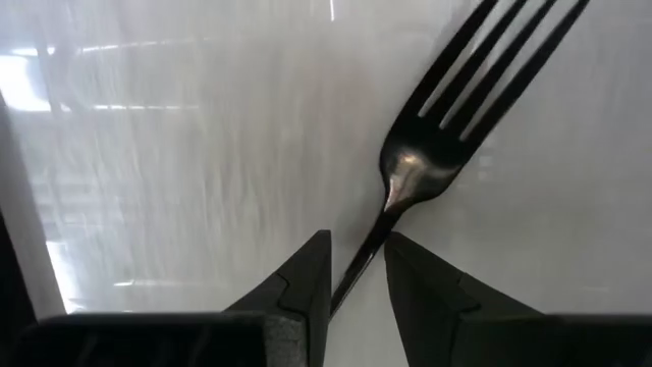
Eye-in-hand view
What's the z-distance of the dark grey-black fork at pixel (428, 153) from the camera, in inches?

3.8 inches

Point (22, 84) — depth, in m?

0.105 metres

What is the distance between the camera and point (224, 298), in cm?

11.9 centimetres

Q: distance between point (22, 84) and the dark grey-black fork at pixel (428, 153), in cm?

13.0 centimetres

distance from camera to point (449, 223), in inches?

4.1 inches

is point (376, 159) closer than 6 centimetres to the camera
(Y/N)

N

